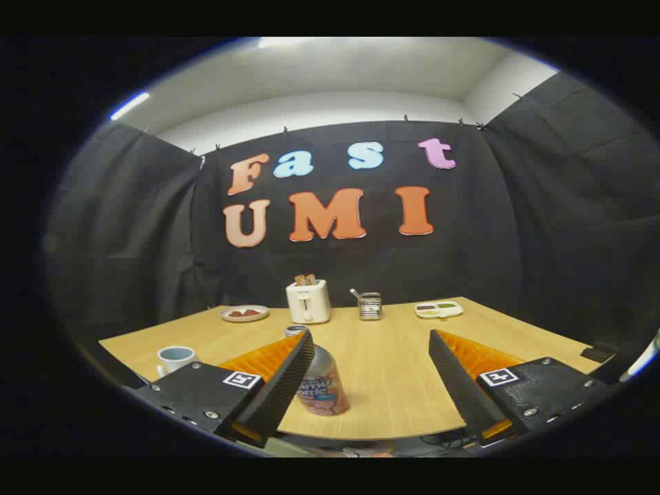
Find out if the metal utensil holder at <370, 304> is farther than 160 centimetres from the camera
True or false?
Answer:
false
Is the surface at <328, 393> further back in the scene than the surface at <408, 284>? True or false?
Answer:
false
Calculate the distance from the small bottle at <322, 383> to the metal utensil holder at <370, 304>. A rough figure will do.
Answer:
Roughly 51 centimetres.
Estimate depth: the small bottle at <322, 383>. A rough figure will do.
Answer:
I'd say 22 centimetres.
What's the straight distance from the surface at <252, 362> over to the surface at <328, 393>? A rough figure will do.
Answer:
That's roughly 19 centimetres.
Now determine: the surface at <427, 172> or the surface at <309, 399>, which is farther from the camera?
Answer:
The surface at <427, 172>.
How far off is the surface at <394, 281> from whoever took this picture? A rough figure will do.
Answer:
Close to 88 centimetres.
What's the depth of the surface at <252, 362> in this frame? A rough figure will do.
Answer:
Close to 10 centimetres.
